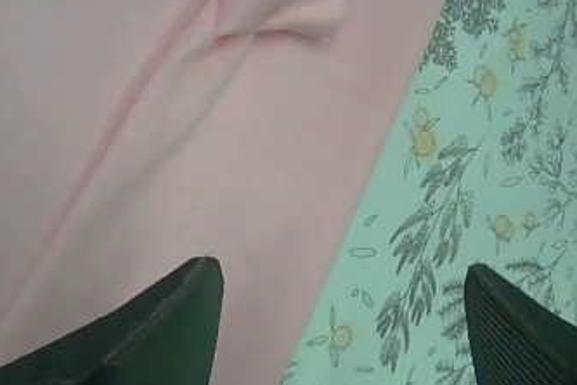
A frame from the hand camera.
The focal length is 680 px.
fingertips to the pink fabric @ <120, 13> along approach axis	10.3 cm
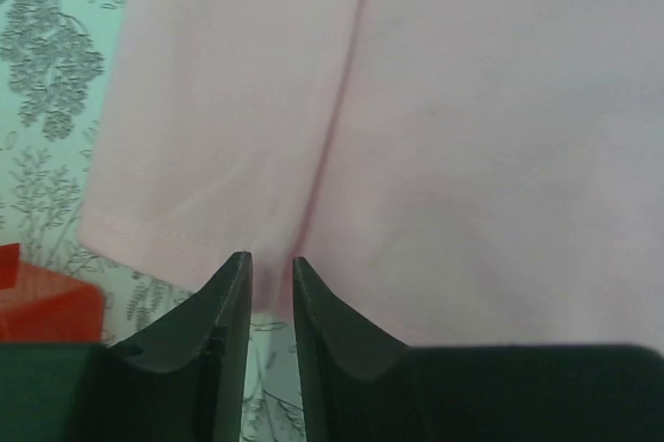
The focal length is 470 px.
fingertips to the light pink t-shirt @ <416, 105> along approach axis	4.7 cm
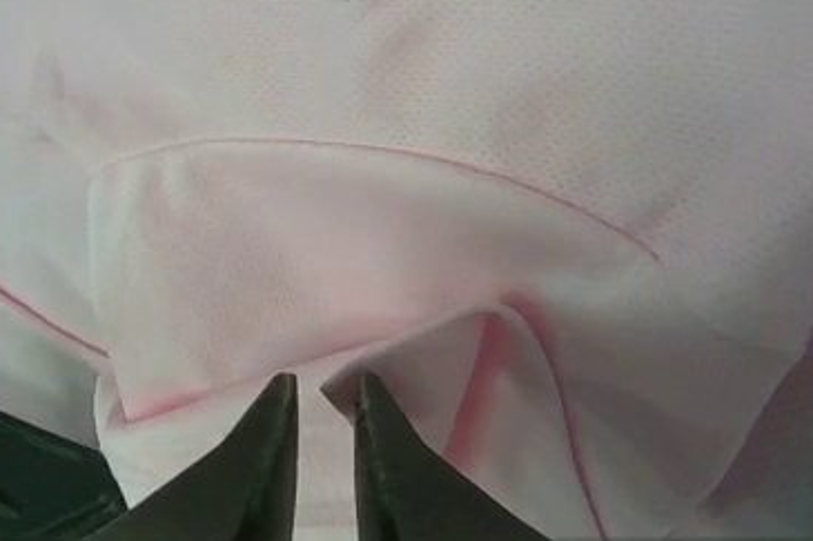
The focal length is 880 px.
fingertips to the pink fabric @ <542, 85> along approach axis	2.4 cm
